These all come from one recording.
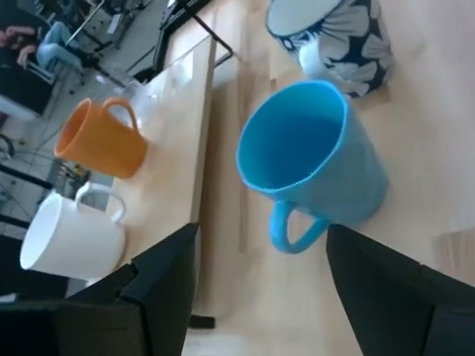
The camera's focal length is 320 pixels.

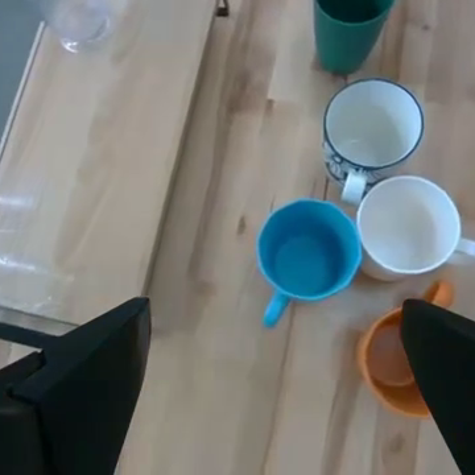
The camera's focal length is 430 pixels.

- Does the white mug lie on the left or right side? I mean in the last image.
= right
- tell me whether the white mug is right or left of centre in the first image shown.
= left
